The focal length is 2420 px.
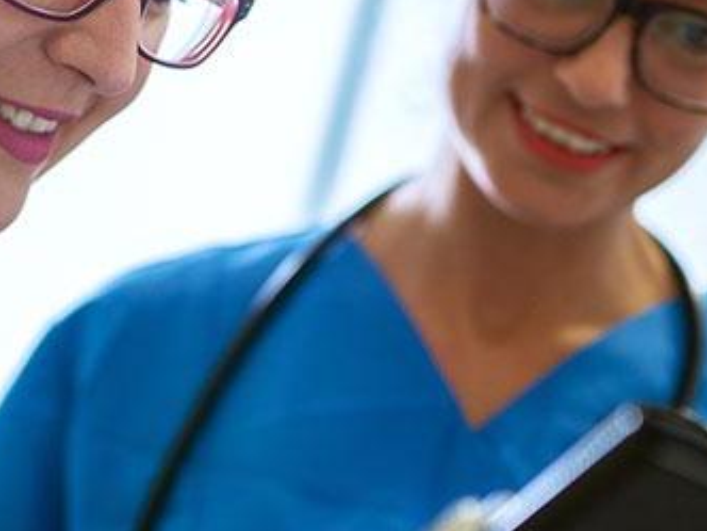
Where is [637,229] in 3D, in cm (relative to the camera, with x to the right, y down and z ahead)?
(19, -2, 166)

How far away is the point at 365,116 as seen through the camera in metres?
2.61

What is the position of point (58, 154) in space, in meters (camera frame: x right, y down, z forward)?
(-0.13, -0.05, 1.09)

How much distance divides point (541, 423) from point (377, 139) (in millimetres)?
1096

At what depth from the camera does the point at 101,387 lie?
60.7 inches

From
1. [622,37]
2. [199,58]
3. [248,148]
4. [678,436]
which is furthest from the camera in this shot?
[248,148]

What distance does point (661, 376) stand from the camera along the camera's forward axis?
1.58m

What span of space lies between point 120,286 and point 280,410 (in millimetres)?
140

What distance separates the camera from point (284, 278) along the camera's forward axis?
157 centimetres

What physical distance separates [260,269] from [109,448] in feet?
0.56

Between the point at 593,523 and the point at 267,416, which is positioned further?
the point at 267,416

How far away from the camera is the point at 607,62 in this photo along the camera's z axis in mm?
1453

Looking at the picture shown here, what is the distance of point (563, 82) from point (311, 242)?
0.23 metres

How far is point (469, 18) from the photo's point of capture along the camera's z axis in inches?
59.6

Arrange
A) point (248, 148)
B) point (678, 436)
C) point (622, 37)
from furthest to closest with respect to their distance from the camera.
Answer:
point (248, 148) → point (622, 37) → point (678, 436)

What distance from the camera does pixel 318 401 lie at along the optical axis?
60.7 inches

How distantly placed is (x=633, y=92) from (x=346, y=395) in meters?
0.26

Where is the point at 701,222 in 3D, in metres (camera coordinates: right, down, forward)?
(0.37, -0.05, 2.60)

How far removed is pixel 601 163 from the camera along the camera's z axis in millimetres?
1501

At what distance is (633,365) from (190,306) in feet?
0.95

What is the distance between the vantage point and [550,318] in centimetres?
160

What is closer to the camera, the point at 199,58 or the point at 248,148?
the point at 199,58

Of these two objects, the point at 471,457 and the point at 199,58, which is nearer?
the point at 199,58
